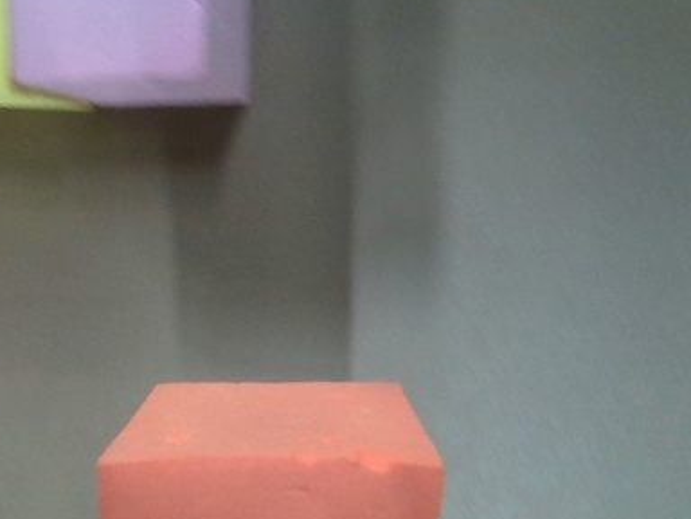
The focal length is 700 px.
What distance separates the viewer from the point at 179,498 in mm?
117

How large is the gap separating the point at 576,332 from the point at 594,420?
0.034 meters

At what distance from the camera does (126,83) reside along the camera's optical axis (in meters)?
0.213

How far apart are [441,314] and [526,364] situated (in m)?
0.037

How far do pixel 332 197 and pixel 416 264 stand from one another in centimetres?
4.0

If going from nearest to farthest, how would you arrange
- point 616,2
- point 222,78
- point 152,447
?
point 152,447
point 222,78
point 616,2

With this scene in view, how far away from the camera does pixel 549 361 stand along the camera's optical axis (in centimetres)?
26.0

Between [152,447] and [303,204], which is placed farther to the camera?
[303,204]

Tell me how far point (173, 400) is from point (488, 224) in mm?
146

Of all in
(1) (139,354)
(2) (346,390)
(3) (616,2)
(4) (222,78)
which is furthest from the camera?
(1) (139,354)

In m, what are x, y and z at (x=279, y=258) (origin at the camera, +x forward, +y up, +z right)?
(0.263, 0.000, -0.025)

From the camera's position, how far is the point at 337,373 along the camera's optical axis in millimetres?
265

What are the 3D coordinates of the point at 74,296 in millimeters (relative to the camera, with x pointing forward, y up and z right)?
(271, -15, -107)

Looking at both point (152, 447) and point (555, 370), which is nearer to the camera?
point (152, 447)

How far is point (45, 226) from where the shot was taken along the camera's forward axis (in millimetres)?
269

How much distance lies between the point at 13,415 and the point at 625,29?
0.909ft

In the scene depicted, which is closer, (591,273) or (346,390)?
(346,390)

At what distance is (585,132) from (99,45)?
0.166 m

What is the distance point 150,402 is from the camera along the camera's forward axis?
148 mm

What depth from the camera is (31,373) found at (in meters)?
0.277

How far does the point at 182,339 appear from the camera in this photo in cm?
26.9

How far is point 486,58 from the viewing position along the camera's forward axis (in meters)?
0.251

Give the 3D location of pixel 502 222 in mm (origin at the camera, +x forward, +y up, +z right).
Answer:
(256, 13, 57)
